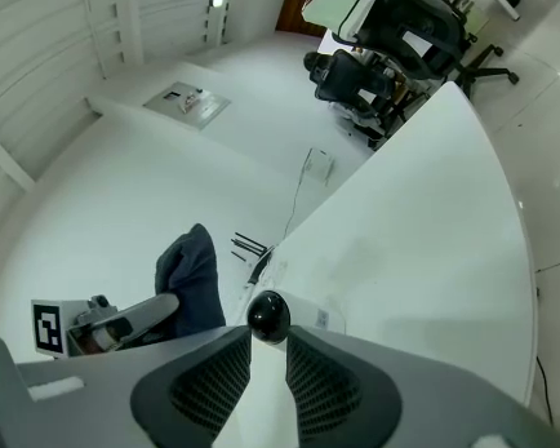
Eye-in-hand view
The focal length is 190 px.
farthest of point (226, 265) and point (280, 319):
point (226, 265)
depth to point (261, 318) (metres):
0.203
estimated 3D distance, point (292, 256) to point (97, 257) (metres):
1.221
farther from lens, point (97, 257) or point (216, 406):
point (97, 257)
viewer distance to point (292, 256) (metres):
0.628
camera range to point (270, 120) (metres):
1.532
